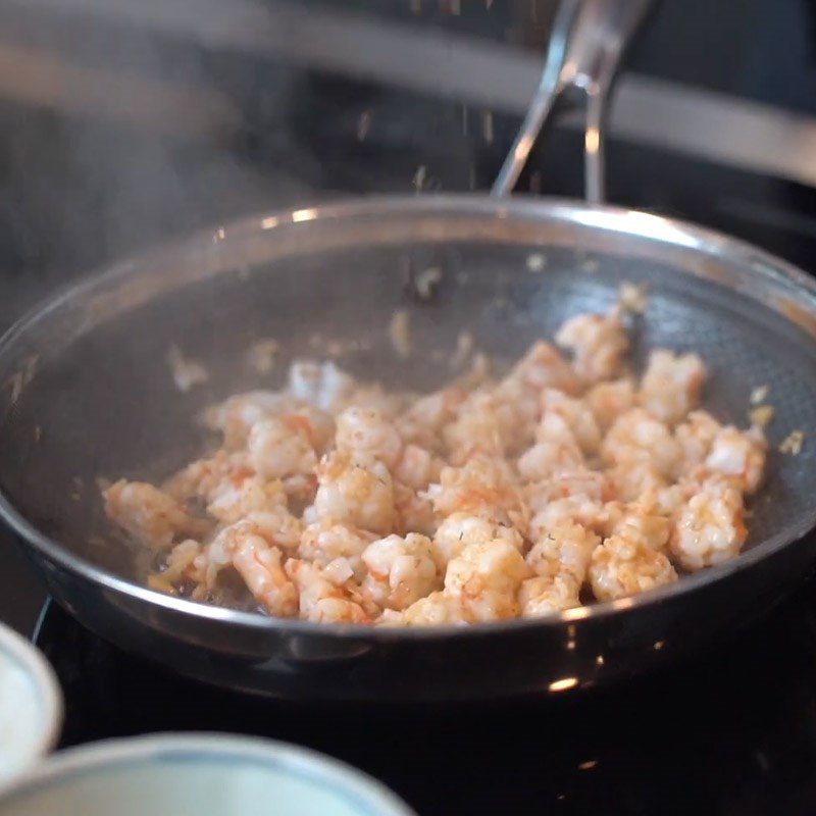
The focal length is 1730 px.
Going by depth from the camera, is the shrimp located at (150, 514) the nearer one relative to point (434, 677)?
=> no
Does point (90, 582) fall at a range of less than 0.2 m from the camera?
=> no
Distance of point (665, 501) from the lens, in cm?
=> 51.3 cm
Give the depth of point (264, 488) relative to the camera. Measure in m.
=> 0.519 m
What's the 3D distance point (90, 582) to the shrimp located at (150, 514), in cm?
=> 8.1 cm
